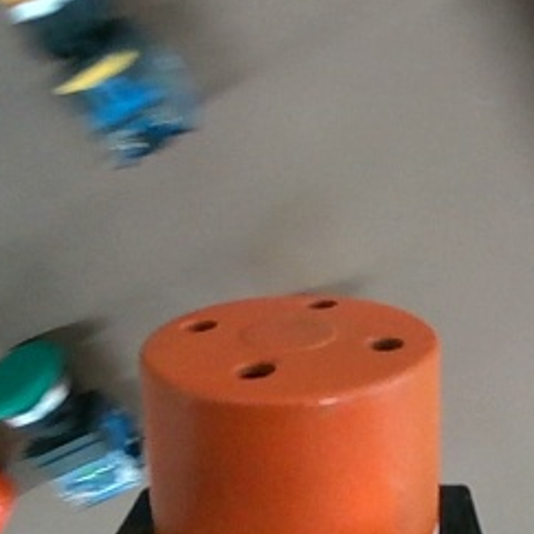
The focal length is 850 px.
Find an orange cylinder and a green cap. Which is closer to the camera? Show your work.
Orange cylinder: pixel (293, 409), depth ~ 11.2 cm
Green cap: pixel (29, 370), depth ~ 35.9 cm
Comparison: 11.2 < 35.9
Answer: orange cylinder
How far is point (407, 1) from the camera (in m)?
0.324
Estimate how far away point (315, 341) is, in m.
0.134
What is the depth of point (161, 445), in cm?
12.4
